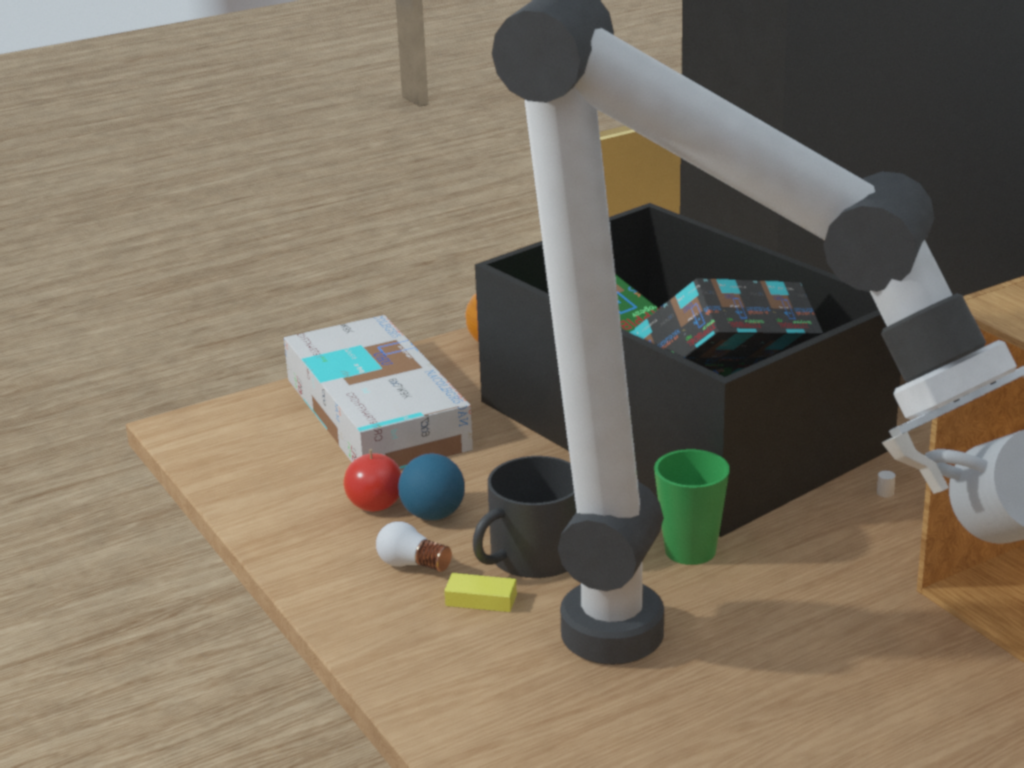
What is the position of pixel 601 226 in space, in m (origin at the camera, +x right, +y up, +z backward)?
(0.070, 0.124, -1.343)

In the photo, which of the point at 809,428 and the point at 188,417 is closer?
the point at 809,428

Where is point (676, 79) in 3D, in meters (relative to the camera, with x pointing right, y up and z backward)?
(0.124, 0.230, -1.289)

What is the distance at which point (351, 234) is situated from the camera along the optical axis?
430.2 centimetres

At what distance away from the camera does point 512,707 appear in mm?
1448

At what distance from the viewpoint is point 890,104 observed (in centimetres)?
206.8

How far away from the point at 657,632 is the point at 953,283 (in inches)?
30.12

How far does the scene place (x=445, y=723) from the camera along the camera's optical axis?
1.433 meters

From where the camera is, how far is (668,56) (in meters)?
5.544

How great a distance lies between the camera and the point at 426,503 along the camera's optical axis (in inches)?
66.10

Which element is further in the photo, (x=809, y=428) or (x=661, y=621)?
(x=809, y=428)

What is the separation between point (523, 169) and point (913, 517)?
3.087 metres

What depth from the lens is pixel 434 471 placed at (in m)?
1.680

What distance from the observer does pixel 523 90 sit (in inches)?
50.48

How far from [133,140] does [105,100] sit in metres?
0.419

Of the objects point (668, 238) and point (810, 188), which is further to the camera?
point (668, 238)

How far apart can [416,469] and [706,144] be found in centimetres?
53.4
